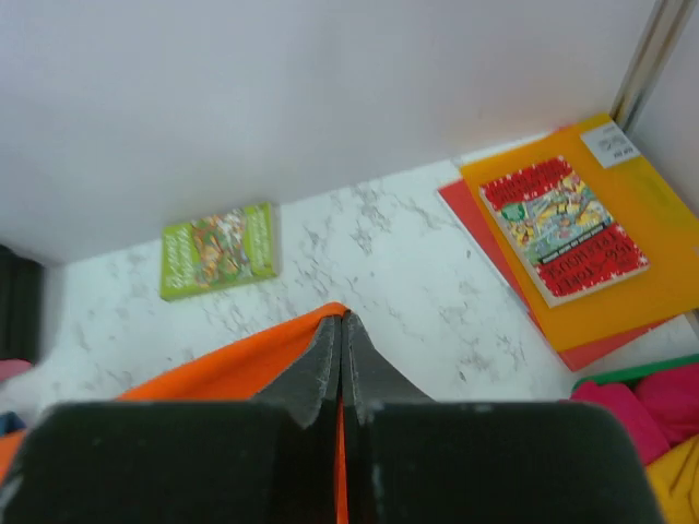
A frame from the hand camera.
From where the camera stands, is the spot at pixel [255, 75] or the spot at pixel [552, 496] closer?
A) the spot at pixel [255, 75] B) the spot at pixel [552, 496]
B
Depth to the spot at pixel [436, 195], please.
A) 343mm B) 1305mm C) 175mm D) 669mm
D
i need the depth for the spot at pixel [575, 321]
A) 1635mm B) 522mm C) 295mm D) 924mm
B
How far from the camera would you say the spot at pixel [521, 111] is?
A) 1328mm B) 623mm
B
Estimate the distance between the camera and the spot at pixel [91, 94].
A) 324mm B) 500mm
B
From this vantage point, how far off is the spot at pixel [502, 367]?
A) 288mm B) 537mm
B
